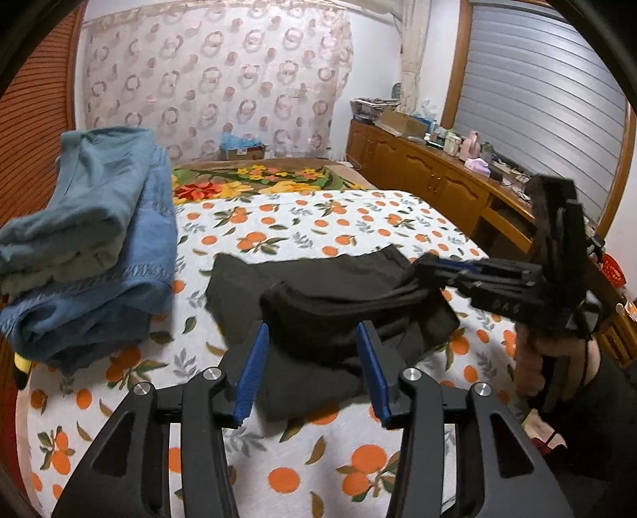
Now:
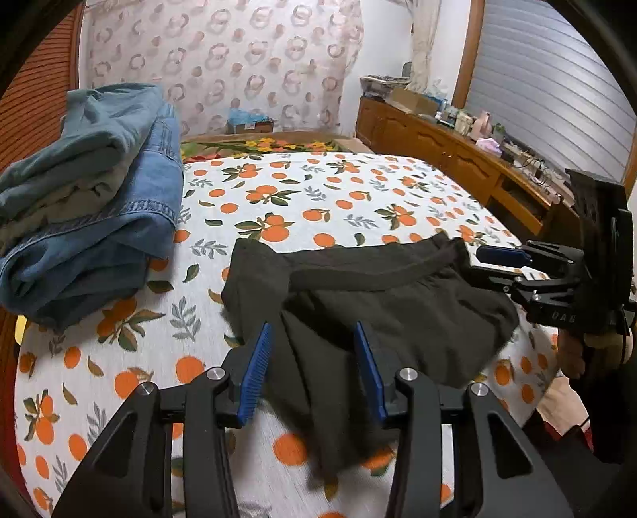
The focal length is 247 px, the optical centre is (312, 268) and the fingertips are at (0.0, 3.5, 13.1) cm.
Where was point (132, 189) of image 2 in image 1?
[131, 253]
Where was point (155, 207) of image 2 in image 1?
[153, 272]
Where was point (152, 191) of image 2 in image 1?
[149, 256]
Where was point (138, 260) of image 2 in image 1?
[141, 318]
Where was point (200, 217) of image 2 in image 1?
[194, 267]
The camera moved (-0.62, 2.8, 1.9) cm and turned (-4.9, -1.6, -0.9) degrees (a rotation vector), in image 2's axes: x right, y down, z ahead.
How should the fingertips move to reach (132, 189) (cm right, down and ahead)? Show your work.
Match in image 1: (131, 253)
Lens distortion: too large to triangulate
Depth by eye ≈ 12.9 cm
Right of the camera ≈ -12.3 cm
Down from the camera ≈ -5.4 cm
From the fingertips = (right, down, depth) − fingertips = (-12.3, -5.4, 12.9) − (0.0, 3.5, 13.1) = (-12.3, -8.9, -0.2) cm
Is that point where the fingertips would close? no
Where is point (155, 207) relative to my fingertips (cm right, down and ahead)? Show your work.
Match in image 1: (153, 272)
Lens distortion: too large to triangulate
Depth by eye ≈ 13.8 cm
Right of the camera ≈ -10.6 cm
Down from the camera ≈ -4.1 cm
From the fingertips = (right, down, depth) − fingertips = (-10.6, -4.1, 13.8) − (0.0, 3.5, 13.1) = (-10.6, -7.6, 0.7) cm
Is that point where the fingertips would close? no
